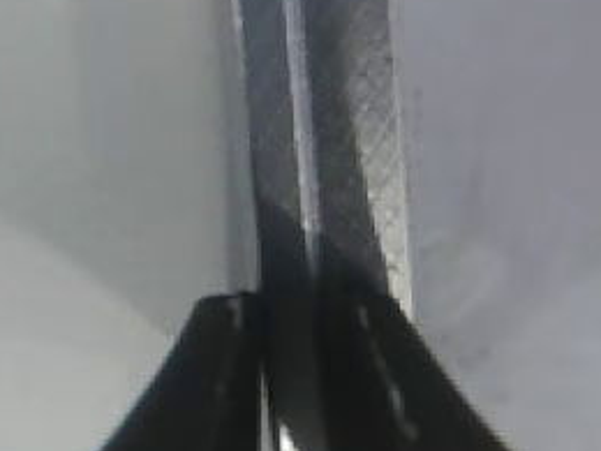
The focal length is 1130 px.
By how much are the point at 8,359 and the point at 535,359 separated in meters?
0.063

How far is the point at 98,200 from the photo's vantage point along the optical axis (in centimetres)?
12.8

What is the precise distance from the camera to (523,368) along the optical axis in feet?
0.469

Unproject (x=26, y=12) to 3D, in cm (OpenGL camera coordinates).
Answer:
(-2.9, 2.2, -11.9)

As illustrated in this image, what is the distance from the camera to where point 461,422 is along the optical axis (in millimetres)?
93

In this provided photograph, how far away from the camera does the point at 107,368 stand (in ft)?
0.450

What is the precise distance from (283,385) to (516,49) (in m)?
0.048

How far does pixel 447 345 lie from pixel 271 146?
0.110 ft

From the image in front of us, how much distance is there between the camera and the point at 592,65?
12.9 cm

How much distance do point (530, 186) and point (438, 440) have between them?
0.168ft

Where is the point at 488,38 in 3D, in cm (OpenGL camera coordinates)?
(2.1, 2.1, -12.6)

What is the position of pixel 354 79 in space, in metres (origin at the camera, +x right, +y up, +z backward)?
(0.006, 0.016, -0.125)

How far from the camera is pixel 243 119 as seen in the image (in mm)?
127

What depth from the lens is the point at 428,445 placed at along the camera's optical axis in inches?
3.50

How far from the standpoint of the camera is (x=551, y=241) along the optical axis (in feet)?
0.449

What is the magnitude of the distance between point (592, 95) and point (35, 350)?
7.1 cm

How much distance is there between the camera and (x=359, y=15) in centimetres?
12.2
